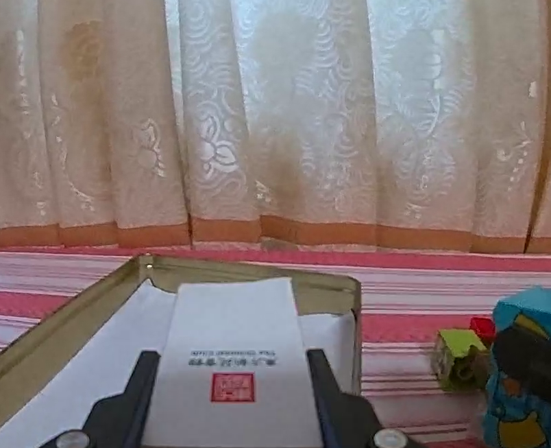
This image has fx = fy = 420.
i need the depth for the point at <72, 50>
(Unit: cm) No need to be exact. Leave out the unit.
44
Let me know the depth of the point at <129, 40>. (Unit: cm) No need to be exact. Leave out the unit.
44
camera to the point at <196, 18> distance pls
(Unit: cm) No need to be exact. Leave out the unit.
42
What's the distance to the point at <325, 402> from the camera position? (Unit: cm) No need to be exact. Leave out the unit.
9
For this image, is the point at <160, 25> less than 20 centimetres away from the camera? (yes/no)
No
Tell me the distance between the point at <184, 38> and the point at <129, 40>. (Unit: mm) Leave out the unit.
67
